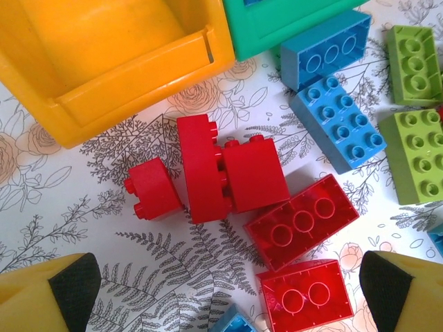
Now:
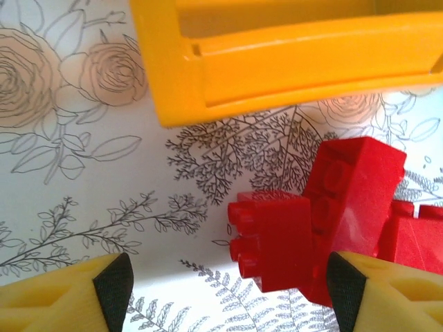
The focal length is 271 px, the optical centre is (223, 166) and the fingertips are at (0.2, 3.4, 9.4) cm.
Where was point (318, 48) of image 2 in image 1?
[125, 77]
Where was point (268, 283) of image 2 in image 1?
[149, 213]
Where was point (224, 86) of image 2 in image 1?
[85, 113]
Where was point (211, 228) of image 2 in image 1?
[130, 206]
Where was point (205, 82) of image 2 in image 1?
[74, 115]
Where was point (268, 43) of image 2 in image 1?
[94, 86]
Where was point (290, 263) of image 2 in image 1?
[159, 197]
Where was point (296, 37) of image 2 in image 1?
[108, 78]
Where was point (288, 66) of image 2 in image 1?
[115, 92]
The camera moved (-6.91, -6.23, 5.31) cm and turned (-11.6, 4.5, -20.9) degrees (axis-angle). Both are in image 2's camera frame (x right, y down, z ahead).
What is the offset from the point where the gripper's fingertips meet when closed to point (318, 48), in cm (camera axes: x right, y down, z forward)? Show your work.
In image 1: (125, 77)
Lens distortion: small
Without the rotation = (125, 77) rotated by (11.6, -4.5, 20.9) degrees = (143, -31)
Parallax in x = 143 - 318 = -175 px
Pixels from centre = 143 - 223 = -80 px
Depth = (focal length × move right - pixels from centre × move ahead) / parallax = (271 × (-6.91) - (-80) × 5.31) / (-175) = (-1872.61 - (-424.8)) / (-175) = -1447.81 / (-175) = 8.3 cm
Right of the camera = (x - centre x) × depth / focal length = (318 - 223) × 8.3 / 271 = 2.9 cm
Down from the camera = (y - centre y) × depth / focal length = (48 - 166) × 8.3 / 271 = -3.6 cm
Offset = (right, down, depth) - fingertips = (2.9, -3.6, 8.3) - (0.2, 3.4, 9.4) = (2.7, -7.0, -1.1) cm
Would the fingertips close on that exact spot? no
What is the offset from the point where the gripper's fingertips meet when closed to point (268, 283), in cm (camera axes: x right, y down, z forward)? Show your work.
In image 1: (149, 213)
Lens distortion: small
Without the rotation = (149, 213) rotated by (11.6, -4.5, 20.9) degrees = (124, 125)
Parallax in y = 125 - 283 = -158 px
Pixels from centre = 125 - 166 = -41 px
Depth = (focal length × move down - pixels from centre × move ahead) / parallax = (271 × (-6.23) - (-41) × 5.31) / (-158) = (-1688.33 - (-217.71)) / (-158) = -1470.62 / (-158) = 9.3 cm
Right of the camera = (x - centre x) × depth / focal length = (268 - 223) × 9.3 / 271 = 1.5 cm
Down from the camera = (y - centre y) × depth / focal length = (283 - 166) × 9.3 / 271 = 4.0 cm
Offset = (right, down, depth) - fingertips = (1.5, 4.0, 9.3) - (0.2, 3.4, 9.4) = (1.3, 0.6, -0.1) cm
Would the fingertips close on that exact spot? yes
